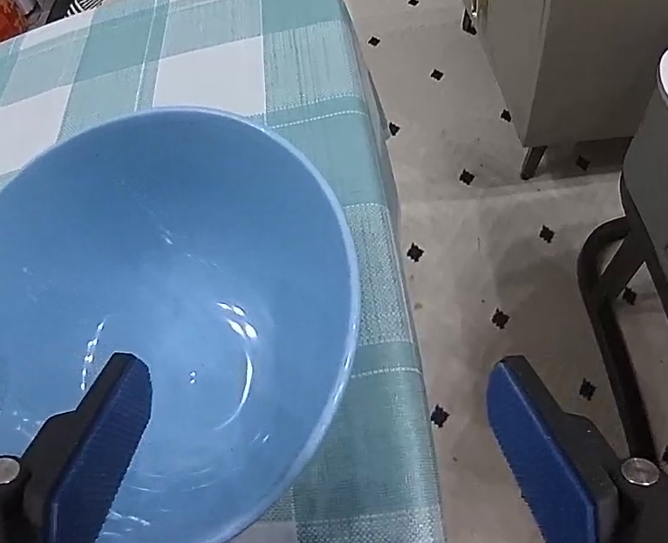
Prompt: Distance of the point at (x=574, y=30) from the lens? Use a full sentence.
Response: From the viewpoint of this photo, the point at (x=574, y=30) is 48.1 cm away.

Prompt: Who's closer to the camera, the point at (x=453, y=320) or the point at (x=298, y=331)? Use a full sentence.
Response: Of the point at (x=453, y=320) and the point at (x=298, y=331), the one in front from the camera's view is the point at (x=298, y=331).

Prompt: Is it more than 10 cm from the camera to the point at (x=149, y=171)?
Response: Yep.

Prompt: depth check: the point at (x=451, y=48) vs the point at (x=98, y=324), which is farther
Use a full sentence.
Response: Between the point at (x=451, y=48) and the point at (x=98, y=324), the more distant from the lens is the point at (x=451, y=48).

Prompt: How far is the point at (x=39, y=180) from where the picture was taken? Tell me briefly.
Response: The depth at the point at (x=39, y=180) is 19.4 cm.

